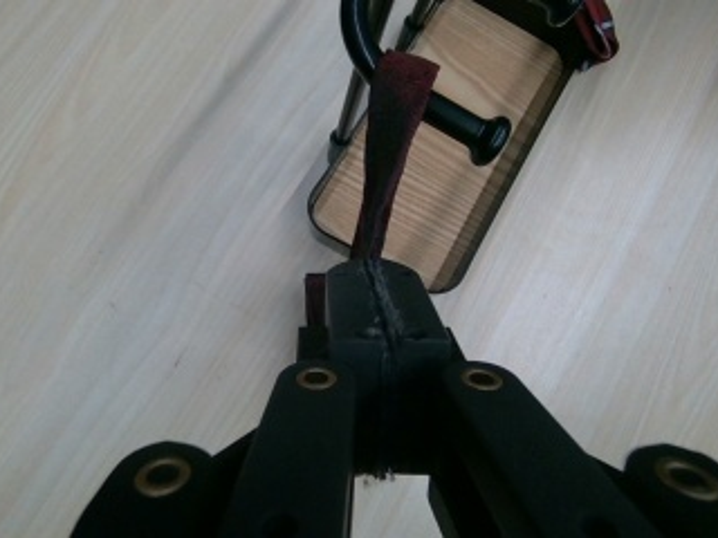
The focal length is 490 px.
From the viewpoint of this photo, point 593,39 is 31.1 centimeters away.
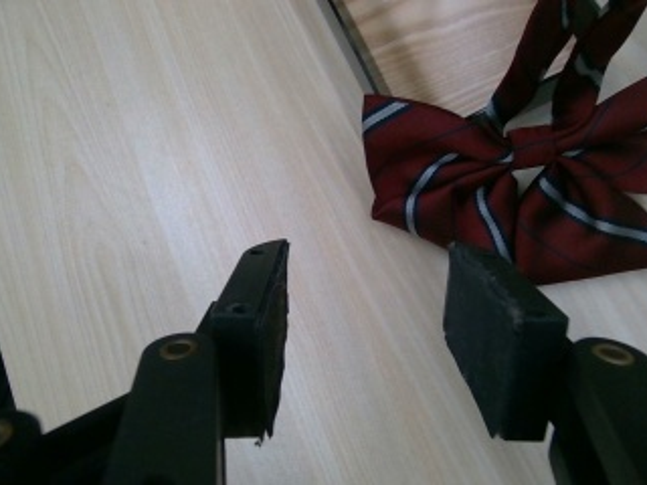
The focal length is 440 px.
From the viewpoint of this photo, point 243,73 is 23.3 centimeters away.
